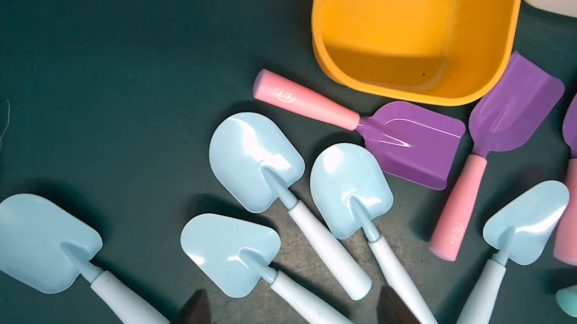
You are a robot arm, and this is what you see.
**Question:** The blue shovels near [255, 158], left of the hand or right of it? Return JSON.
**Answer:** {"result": "left"}

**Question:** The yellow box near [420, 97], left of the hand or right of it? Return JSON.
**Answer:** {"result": "right"}

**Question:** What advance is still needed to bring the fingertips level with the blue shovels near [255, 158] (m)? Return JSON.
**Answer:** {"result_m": 0.162}

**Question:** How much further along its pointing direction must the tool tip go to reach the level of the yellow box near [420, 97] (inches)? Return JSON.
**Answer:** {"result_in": 5.8}

